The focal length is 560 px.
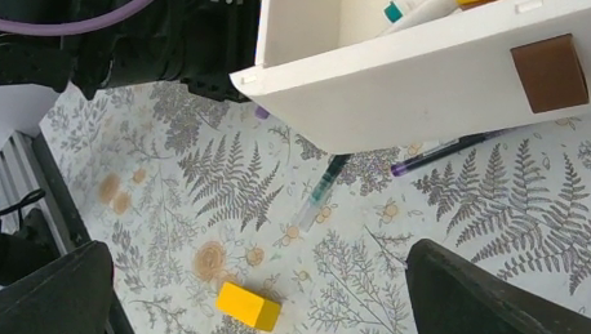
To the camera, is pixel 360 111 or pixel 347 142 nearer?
pixel 360 111

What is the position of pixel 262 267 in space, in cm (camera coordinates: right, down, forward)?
(-3.1, 9.1, 50.3)

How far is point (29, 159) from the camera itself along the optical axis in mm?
833

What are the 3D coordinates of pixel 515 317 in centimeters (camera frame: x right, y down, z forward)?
(3.5, 2.4, 9.1)

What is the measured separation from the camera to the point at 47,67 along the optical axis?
0.384 metres

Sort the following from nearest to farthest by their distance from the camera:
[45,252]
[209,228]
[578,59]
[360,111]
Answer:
1. [578,59]
2. [360,111]
3. [209,228]
4. [45,252]

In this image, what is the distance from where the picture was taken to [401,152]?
469 mm

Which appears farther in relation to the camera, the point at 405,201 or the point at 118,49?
the point at 405,201

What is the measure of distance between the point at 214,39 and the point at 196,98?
0.660ft

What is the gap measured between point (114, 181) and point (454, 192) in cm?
43.1

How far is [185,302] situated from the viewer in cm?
53.9

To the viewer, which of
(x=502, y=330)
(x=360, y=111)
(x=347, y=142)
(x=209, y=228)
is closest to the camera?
(x=502, y=330)

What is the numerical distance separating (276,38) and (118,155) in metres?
0.482

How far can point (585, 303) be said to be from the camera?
35.4 cm

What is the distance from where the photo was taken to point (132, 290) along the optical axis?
23.20 inches

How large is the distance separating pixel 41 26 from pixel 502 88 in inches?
11.27

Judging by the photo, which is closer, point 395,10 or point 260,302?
point 395,10

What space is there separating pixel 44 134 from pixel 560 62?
79.2cm

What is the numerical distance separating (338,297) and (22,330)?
1.234 ft

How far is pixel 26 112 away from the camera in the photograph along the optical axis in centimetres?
88.9

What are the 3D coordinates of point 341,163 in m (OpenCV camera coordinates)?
(0.039, -0.003, 0.496)

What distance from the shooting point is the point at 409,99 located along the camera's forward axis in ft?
0.814

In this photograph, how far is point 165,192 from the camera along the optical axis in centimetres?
62.0
